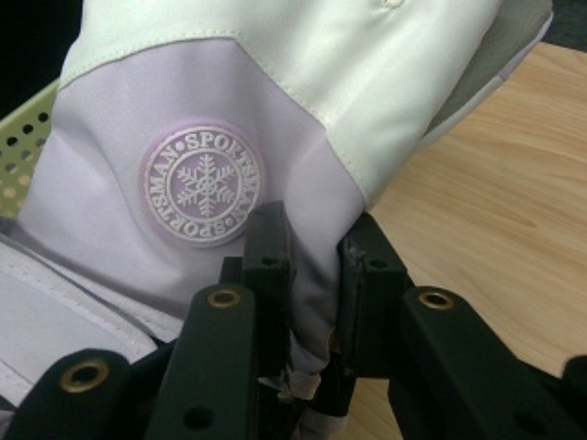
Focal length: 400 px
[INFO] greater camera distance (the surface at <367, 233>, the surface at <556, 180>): the surface at <556, 180>
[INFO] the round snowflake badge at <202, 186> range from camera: 8.7 cm
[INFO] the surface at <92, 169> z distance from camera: 8.7 cm
